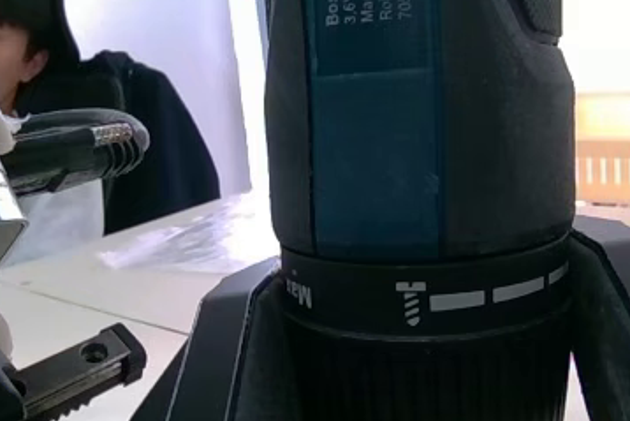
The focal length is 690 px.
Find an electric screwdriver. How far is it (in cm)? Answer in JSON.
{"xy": [417, 103], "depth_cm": 7.1}
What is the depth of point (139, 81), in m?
1.022
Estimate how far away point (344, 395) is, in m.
0.082
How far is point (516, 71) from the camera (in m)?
0.071
